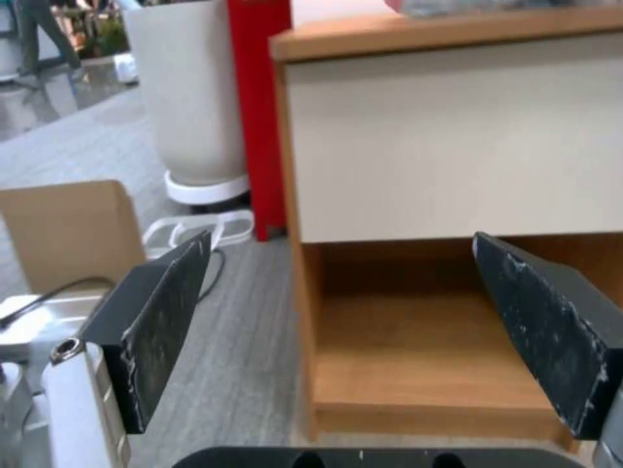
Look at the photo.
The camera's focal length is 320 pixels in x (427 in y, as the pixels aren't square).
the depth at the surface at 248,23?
73.6 cm
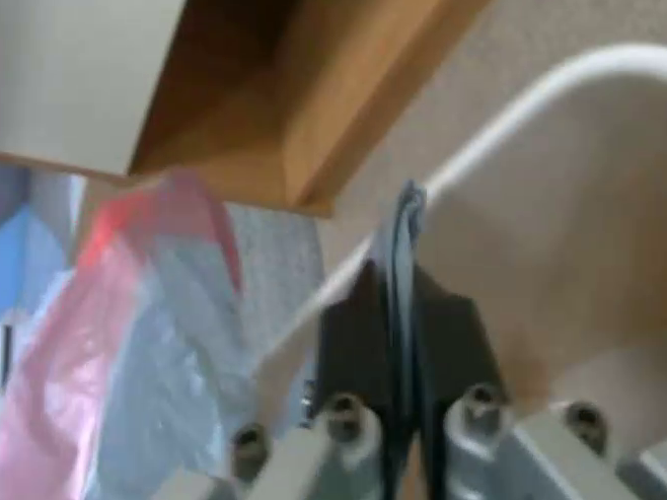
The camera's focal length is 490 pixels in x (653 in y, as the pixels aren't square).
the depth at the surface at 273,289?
83.5 cm
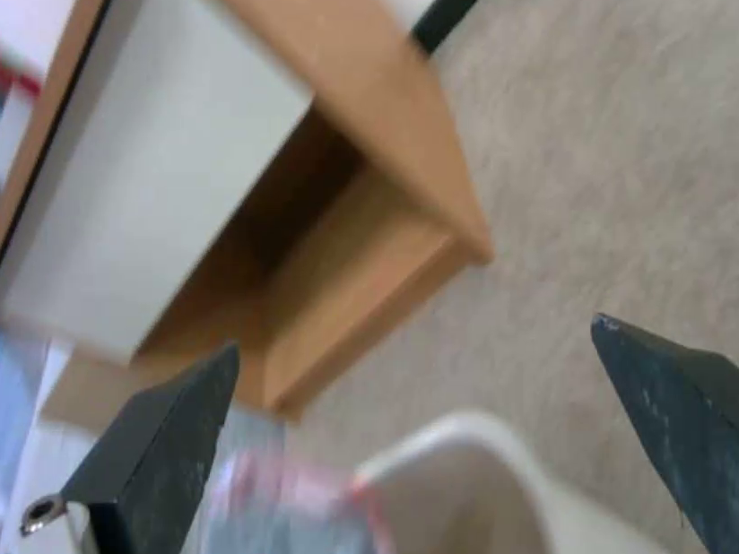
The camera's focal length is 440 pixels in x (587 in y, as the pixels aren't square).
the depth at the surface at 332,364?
68.2 cm
